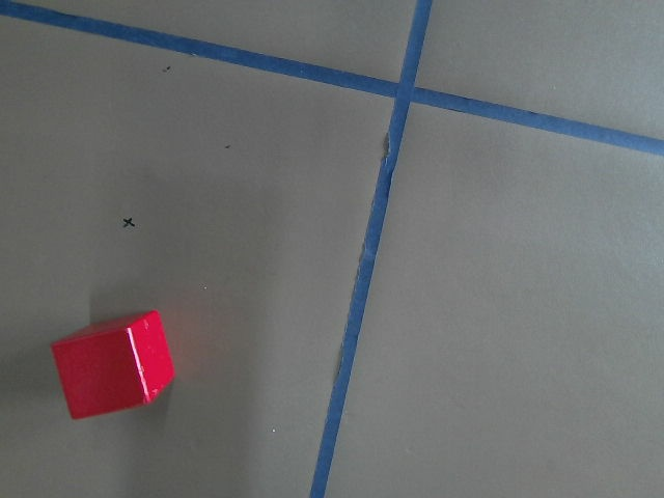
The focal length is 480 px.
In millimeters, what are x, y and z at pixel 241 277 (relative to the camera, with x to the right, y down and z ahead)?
(-64, 21, 334)

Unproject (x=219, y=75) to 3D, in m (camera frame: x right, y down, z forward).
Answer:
(-0.076, -0.116, 0.322)

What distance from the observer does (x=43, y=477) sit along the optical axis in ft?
1.13

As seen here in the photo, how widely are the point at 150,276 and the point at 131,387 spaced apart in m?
0.08

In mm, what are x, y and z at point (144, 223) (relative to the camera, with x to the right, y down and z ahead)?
(-130, -16, 330)

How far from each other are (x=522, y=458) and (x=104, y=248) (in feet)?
1.09

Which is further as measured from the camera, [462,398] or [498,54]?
[462,398]

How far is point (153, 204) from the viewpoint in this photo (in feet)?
1.08

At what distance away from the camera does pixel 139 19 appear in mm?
318

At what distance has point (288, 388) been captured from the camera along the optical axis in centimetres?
34.2

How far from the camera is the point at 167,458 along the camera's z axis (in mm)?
345

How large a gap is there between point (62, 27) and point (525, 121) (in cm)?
31.7

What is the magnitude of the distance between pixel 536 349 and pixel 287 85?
253 mm

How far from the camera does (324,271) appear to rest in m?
0.34

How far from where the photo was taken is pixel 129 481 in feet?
1.14

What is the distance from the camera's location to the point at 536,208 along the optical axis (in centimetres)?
33.3

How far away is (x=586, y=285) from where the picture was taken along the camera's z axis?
0.34m

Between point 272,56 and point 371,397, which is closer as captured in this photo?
point 272,56

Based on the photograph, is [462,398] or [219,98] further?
[462,398]

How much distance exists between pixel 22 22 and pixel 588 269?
0.42 m

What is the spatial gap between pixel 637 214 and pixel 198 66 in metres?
0.32
